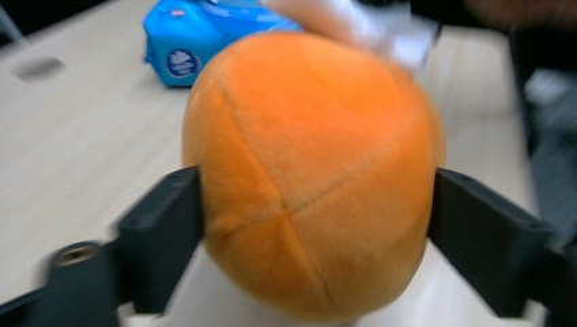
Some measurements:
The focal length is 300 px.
Set the gripper width for the plump orange plush toy: how wide is it? (Unit: millimeters)
About 78 millimetres.
How far away does the plump orange plush toy sit from the point where this was shot? (Unit: millimeters)
About 77 millimetres.
